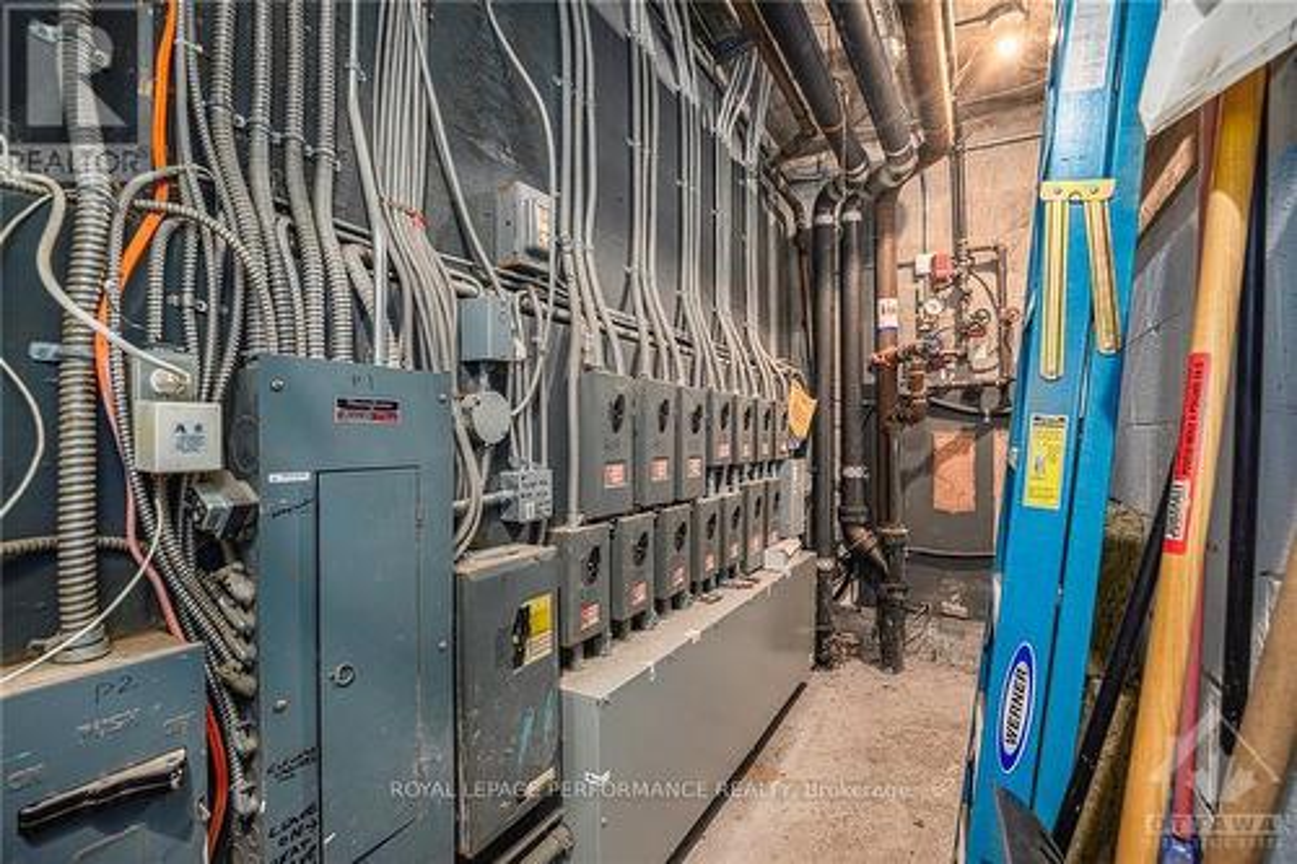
how long is the metal junction box near (348, 611)
Measure in m. Roughly is fine. Answer in JSON.

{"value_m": 0.77}

Tell me how wide the warning label sticker near (1044, 463) is. Measure in m. Roughly is fine. Answer in JSON.

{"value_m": 0.06}

Can you tell whether the metal junction box near (348, 611) is broader than 0.7m? Answer in JSON.

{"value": false}

How far into the scene is the wall-mounted switch box near (582, 582), counting from the camera (m)? Roughly is fine. Answer in JSON.

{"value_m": 1.58}

What's larger, the wall-mounted switch box near (582, 582) or the warning label sticker near (1044, 463)? Answer in JSON.

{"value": "wall-mounted switch box"}

